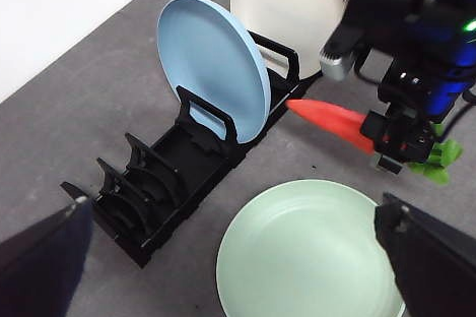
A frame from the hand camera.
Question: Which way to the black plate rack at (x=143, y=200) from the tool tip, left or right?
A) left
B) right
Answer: A

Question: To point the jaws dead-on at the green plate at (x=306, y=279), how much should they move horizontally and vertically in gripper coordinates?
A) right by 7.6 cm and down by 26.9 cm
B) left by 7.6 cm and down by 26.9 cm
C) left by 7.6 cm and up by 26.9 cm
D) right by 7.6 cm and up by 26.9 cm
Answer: A

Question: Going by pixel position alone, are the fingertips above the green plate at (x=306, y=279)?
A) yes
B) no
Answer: A

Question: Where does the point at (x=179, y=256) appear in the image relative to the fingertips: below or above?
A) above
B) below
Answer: B

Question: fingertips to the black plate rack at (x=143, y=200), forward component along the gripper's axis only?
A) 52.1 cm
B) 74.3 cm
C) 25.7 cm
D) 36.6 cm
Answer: D

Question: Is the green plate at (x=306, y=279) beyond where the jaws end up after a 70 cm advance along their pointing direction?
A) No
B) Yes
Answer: A

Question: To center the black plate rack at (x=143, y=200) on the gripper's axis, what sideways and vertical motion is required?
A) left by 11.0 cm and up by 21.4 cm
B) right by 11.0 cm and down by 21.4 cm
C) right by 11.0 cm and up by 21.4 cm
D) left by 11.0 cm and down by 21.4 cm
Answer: D

